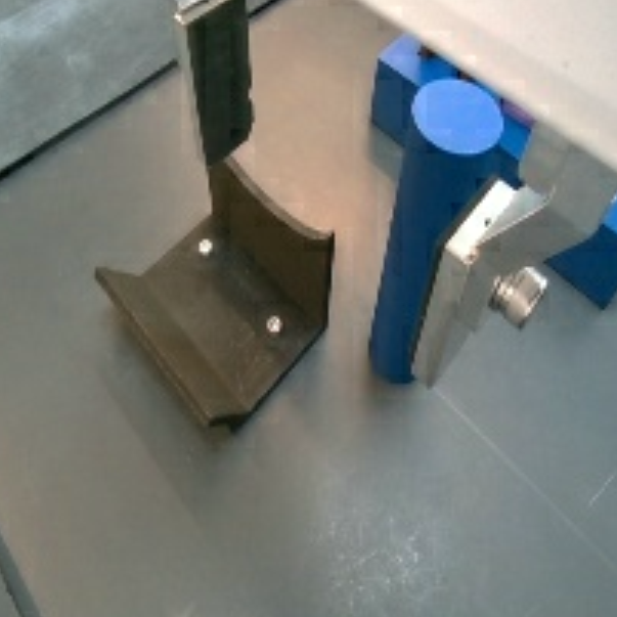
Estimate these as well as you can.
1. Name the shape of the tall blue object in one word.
Cylinder
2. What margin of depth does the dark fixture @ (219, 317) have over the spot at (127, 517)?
The dark fixture @ (219, 317) is 2.2 in farther back.
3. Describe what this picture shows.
A robot gripper's jaws are positioned around a grey work surface holding a dark bracket-like piece with two screws and an upright blue cylinder, with more blue objects behind.
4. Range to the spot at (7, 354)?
12.8 in, roughly.
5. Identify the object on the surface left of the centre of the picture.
It is a dark, bracket-like piece with raised sides and two shiny screws in its base.
